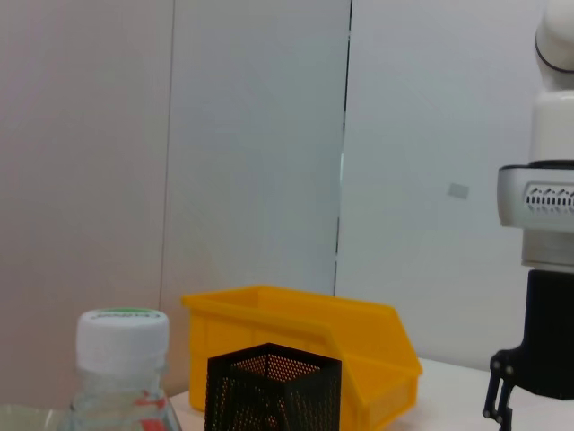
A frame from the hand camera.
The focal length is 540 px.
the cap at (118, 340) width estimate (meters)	0.032
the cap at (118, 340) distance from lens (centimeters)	19.0
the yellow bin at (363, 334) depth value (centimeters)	59.7
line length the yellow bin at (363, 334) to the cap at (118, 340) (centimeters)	44.1
